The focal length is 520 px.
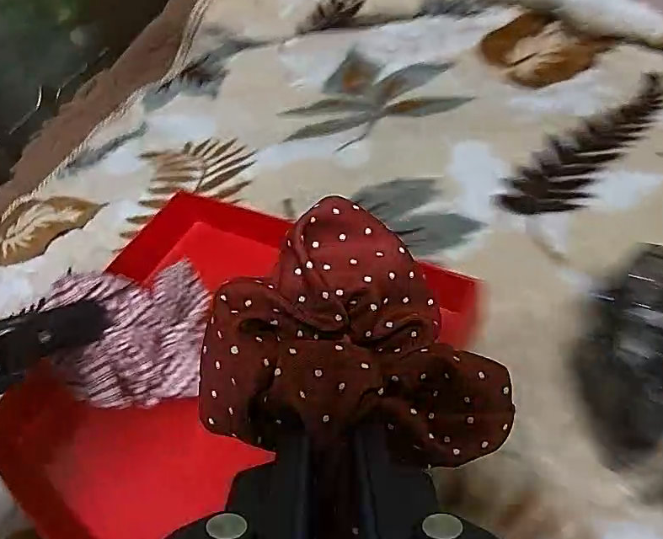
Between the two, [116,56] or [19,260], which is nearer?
[19,260]

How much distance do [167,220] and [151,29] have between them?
0.354 metres

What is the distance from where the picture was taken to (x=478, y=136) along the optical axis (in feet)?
1.230

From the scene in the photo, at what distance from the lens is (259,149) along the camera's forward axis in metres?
0.444

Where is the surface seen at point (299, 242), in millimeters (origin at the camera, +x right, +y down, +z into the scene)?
(-8, -7, 132)

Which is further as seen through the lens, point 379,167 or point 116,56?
point 116,56

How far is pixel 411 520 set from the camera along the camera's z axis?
0.075 m

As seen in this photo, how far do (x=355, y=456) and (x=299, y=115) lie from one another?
1.363 ft

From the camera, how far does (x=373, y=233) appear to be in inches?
5.44

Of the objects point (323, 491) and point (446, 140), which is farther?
point (446, 140)

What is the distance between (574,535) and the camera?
7.37 inches

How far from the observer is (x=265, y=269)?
33.7cm

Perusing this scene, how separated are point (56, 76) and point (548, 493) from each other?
1.075 meters

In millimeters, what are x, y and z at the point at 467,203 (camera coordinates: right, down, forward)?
(91, -44, 334)

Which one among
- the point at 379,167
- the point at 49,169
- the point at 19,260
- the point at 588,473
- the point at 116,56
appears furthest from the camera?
the point at 116,56

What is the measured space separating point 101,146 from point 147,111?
0.069 metres

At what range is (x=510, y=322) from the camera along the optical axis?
0.269 meters

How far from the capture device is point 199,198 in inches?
14.12

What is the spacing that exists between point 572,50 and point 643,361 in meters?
0.355

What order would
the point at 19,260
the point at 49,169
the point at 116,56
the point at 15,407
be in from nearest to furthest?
1. the point at 15,407
2. the point at 19,260
3. the point at 49,169
4. the point at 116,56

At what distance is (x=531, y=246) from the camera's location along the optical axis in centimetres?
29.8

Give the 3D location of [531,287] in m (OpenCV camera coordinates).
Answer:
(0.114, 0.010, 0.280)

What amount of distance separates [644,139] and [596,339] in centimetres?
18.0
